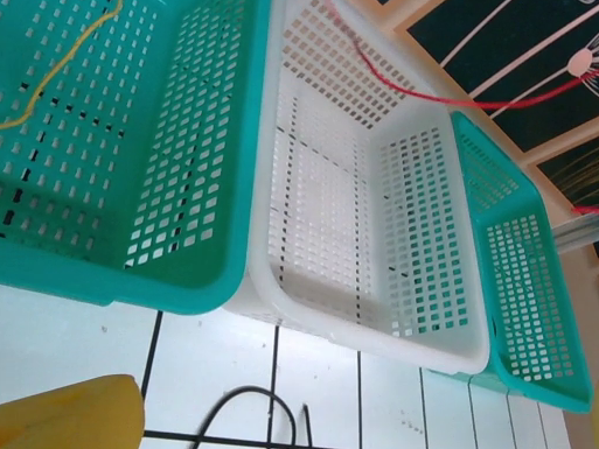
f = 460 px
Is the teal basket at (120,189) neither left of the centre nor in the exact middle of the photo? no
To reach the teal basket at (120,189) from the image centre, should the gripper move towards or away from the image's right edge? away from
